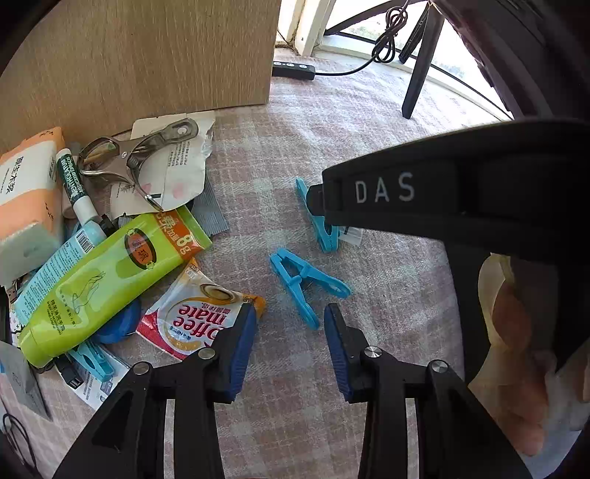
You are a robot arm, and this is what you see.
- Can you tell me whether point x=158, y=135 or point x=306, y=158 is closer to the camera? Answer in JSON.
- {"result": "point x=158, y=135"}
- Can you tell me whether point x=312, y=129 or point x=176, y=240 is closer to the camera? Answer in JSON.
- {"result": "point x=176, y=240"}
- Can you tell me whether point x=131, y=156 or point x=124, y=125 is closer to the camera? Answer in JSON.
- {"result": "point x=131, y=156"}
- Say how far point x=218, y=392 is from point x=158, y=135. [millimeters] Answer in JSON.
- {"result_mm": 147}
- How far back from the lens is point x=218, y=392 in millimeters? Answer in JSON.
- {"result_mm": 60}
